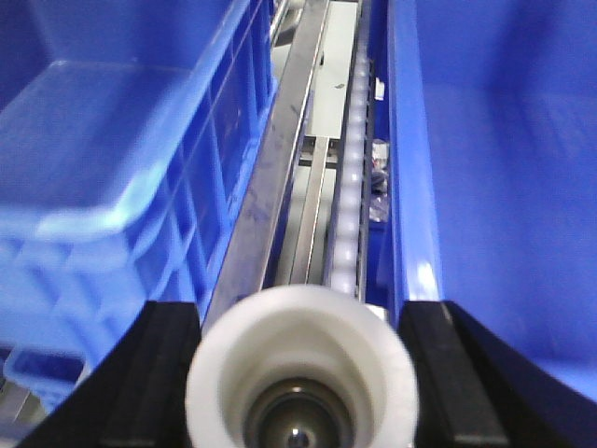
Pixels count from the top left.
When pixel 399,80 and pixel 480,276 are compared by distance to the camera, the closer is pixel 399,80.
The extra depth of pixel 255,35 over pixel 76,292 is 24 cm.
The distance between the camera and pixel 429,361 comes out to 9 cm.
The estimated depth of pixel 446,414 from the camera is 7 cm.
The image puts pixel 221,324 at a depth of 10 cm.
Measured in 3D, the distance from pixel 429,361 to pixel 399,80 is 25 cm.
